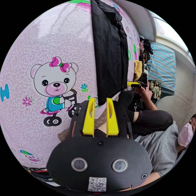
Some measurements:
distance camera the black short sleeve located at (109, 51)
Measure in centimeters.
Approximately 17.7 cm.
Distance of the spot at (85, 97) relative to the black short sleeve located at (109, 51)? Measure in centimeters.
Approximately 20.2 cm.
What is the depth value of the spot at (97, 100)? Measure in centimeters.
Approximately 24.1 cm.
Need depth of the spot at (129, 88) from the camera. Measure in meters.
Approximately 0.571 m.
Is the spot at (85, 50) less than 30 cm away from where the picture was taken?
Yes.
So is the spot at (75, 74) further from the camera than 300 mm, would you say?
No.
